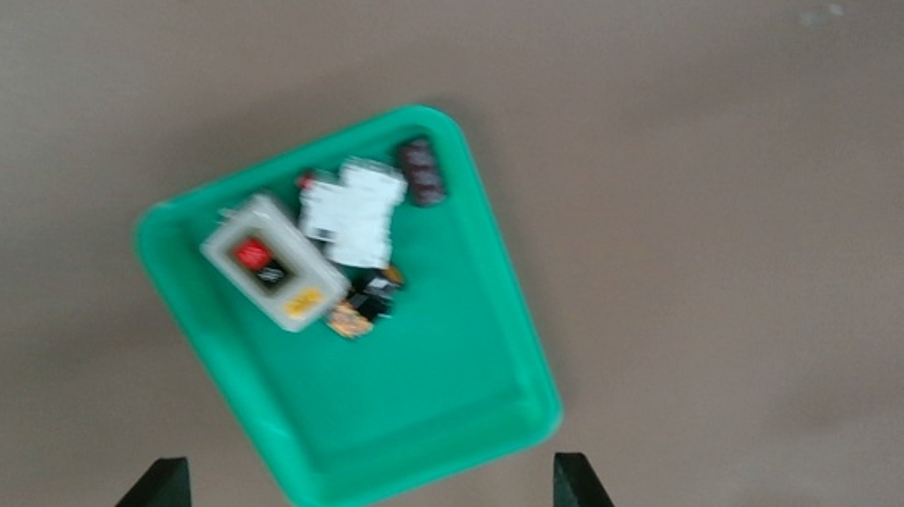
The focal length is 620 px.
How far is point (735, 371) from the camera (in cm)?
58.4
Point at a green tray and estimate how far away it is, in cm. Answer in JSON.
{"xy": [357, 422], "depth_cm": 57.1}
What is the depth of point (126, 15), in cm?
42.8
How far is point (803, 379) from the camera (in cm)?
59.4
